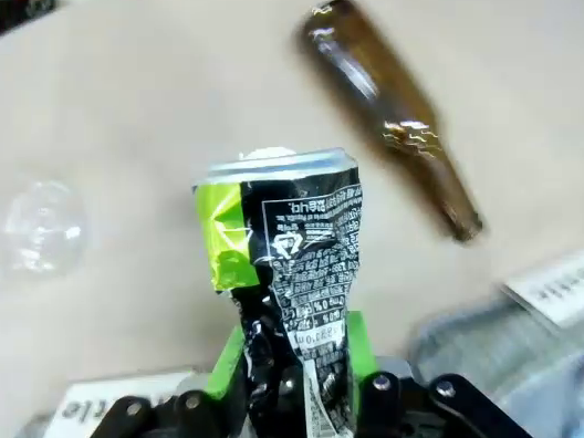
1. What's the depth to the crushed black-and-silver can at pixel column 283, row 266?
I'd say 113 mm.
2. I'm wondering how far the point at column 6, row 51 is from the crushed black-and-silver can at pixel column 283, row 266.
Estimated: 348 mm.
3. Estimate the camera's range to the point at column 160, row 8.
It's about 285 mm away.
4. Would you say the point at column 47, row 190 lies more than 100 mm from where the camera is? (Y/N)
Y
5. From the camera's point of view, which is nearer: the point at column 440, row 270 or the point at column 354, row 25?
The point at column 354, row 25 is the nearer one.
6. Is it more than 200 mm from the camera to the point at column 521, row 39? (Y/N)
Y
7. Please report the distance between the lens and the point at column 6, row 51.
Maybe 277 mm.
